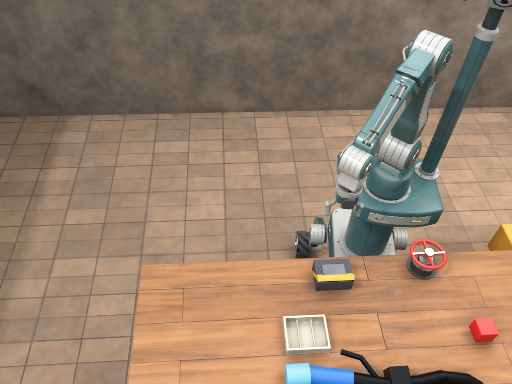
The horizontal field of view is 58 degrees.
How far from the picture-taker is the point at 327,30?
277.9 centimetres

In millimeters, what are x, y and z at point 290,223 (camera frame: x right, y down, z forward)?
(191, 174, 2557)

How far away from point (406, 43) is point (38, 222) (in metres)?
2.415

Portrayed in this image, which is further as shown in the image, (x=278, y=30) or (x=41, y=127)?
(x=41, y=127)

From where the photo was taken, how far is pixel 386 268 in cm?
145.7

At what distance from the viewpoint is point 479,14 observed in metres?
2.767

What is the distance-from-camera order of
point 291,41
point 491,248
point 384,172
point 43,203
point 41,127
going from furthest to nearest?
point 41,127 → point 291,41 → point 43,203 → point 491,248 → point 384,172

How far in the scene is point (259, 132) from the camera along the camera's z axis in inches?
120.48

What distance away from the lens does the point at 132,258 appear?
2376mm

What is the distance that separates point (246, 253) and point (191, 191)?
0.538m

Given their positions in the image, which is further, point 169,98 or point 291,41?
point 169,98

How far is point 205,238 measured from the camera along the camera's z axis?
247.3 centimetres

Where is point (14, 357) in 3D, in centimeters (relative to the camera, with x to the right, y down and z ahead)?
(-105.6, 72.3, 201.9)

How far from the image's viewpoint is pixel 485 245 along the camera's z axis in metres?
2.492

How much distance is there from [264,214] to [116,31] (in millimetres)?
1373

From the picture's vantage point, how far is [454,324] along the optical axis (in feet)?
4.382

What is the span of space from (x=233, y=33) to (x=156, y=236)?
128.0 centimetres

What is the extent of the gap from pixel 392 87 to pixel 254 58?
6.170ft

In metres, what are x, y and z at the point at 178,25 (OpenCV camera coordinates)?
(-0.452, -0.971, 2.694)

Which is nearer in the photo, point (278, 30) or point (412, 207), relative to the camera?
point (412, 207)

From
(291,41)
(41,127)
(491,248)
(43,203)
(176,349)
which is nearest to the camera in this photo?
(176,349)

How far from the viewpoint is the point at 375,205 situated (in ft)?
5.106

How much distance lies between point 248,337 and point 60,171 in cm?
195.0
